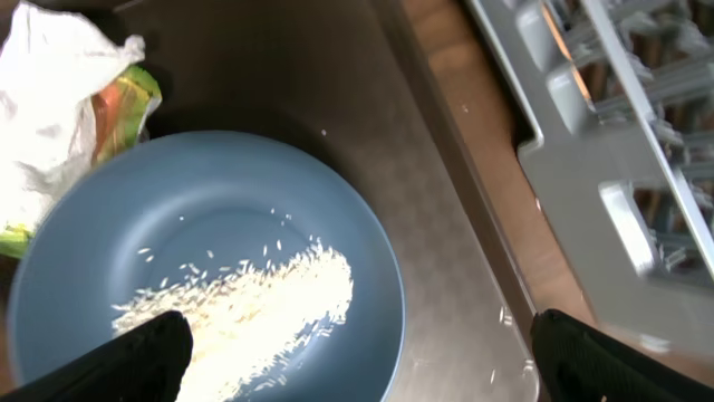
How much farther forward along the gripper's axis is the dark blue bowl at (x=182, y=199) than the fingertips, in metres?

~0.134 metres

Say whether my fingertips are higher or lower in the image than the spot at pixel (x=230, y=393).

higher

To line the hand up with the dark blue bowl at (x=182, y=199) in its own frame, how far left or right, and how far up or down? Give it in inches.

4.4 inches to the left / 1.0 inches down

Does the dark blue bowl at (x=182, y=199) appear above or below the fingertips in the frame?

above

